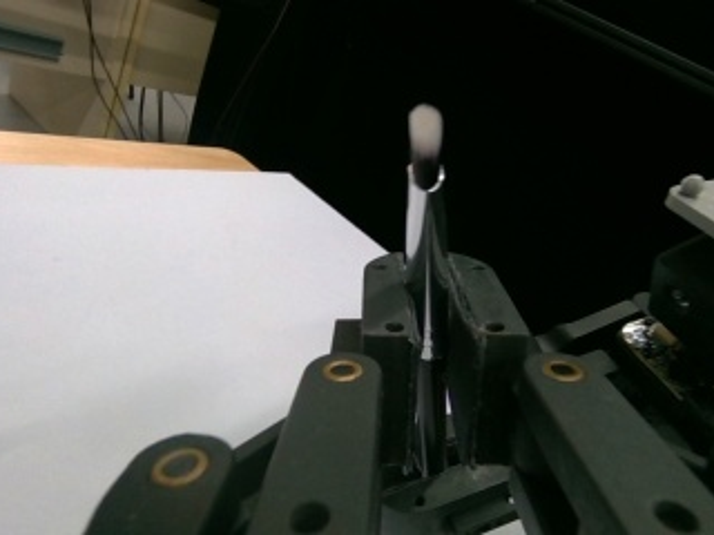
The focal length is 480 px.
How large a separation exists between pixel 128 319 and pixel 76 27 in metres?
1.361

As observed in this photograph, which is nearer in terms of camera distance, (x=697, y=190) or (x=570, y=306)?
(x=697, y=190)

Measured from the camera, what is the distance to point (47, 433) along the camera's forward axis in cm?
21.7

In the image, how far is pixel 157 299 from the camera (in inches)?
12.67

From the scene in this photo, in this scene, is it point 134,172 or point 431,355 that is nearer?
point 431,355

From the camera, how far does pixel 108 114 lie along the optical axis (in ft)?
4.938

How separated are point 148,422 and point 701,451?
232 mm

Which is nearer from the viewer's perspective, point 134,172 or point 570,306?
point 134,172

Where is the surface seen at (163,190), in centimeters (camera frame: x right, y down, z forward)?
(-17.6, -7.0, 44.6)

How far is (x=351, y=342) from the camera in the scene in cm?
8.8

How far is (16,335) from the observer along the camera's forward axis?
0.252 m

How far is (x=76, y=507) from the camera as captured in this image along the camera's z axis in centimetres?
19.8

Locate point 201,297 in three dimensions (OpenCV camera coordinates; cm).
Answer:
(-10.9, 2.1, 34.4)

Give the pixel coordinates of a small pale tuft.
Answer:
(422, 128)

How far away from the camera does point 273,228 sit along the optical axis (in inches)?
19.07

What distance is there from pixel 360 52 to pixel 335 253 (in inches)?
38.97

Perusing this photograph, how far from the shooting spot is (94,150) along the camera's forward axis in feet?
1.620

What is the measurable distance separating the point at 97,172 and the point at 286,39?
112.4cm
